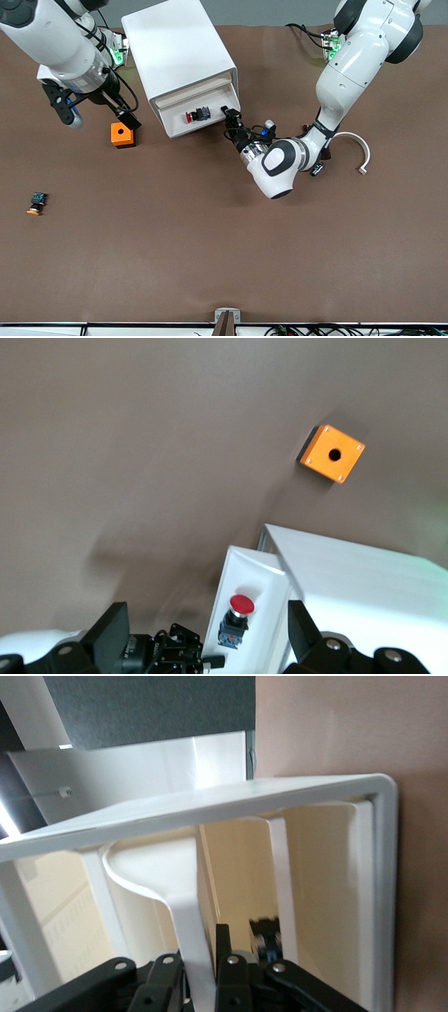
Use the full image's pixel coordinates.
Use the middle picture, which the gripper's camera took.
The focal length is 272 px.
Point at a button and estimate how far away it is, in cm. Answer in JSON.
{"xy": [241, 606], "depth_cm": 39.0}
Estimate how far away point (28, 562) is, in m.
0.570
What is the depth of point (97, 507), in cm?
53.9
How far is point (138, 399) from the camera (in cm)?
48.7
